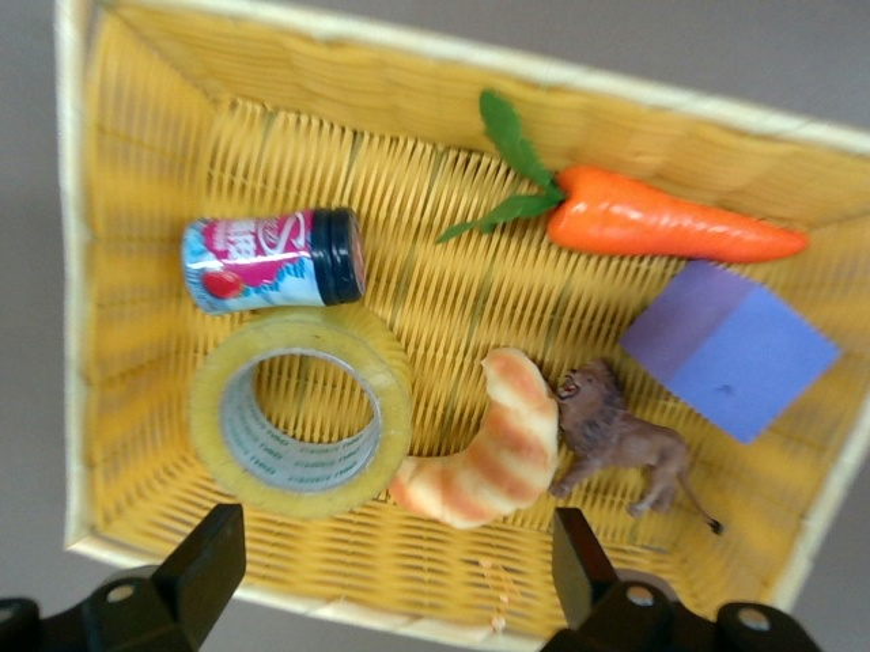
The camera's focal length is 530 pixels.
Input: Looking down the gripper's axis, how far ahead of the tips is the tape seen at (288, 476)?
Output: Estimated 0.119 m.
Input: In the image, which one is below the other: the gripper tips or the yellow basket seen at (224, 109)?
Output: In the image, the gripper tips are below the yellow basket seen at (224, 109).
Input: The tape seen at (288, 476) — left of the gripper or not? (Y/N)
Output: Y
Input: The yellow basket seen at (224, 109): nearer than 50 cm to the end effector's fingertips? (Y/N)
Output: Y
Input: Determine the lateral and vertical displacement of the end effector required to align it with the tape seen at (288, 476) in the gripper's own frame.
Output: Shift 0.069 m left and 0.035 m down.
